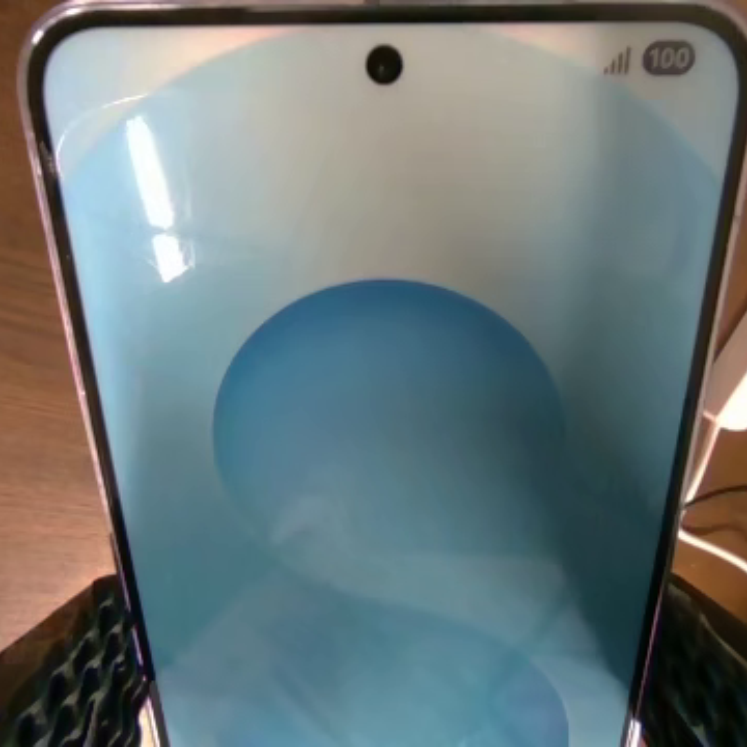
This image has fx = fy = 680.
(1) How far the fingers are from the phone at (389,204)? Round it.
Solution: ~6 cm
